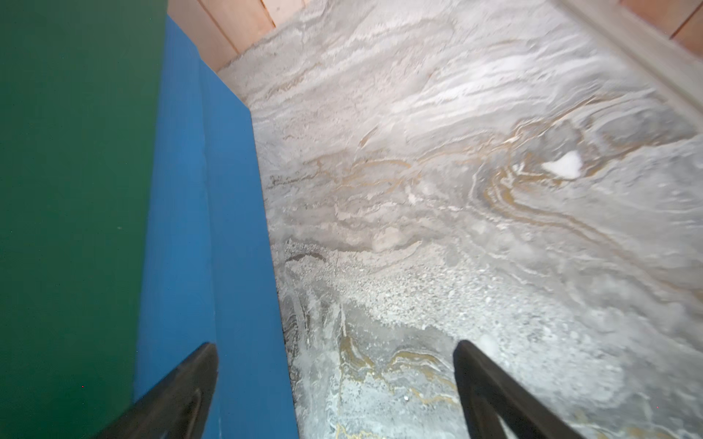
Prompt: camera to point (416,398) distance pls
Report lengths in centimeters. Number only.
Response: 16.4

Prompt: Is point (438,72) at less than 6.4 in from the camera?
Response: No

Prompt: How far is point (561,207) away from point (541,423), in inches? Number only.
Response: 6.0

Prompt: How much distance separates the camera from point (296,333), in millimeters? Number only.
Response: 206

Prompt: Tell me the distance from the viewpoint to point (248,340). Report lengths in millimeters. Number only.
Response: 167

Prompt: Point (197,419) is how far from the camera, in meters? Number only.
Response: 0.074

